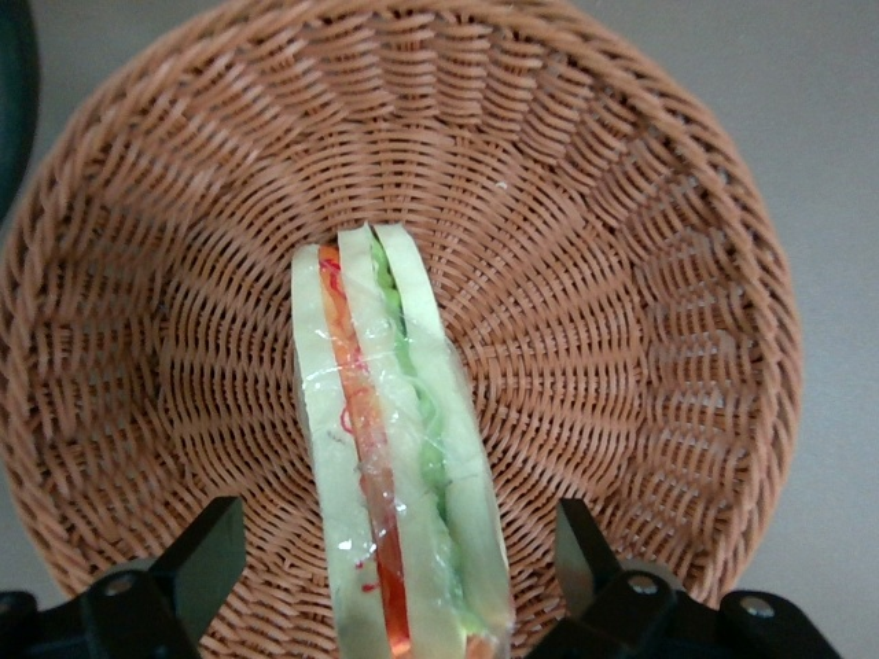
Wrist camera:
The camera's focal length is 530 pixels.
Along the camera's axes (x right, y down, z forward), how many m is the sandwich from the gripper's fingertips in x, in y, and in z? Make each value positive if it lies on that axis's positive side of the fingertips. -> (0.005, 0.000, -0.028)
